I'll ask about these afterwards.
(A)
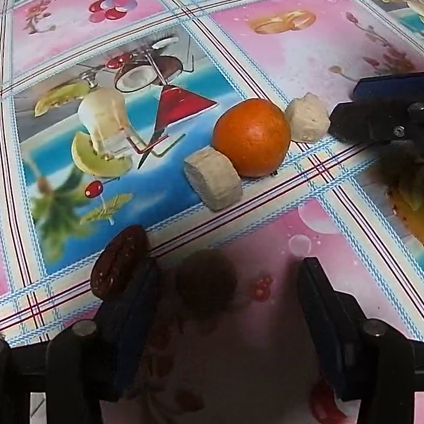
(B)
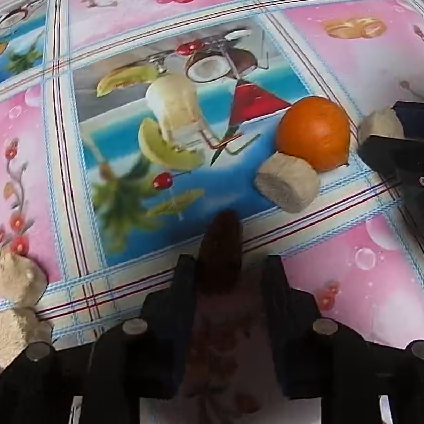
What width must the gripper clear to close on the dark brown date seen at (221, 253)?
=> The dark brown date seen at (221, 253) has a width of 17 mm.
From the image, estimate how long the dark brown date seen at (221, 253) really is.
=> In real life, the dark brown date seen at (221, 253) is about 33 mm long.
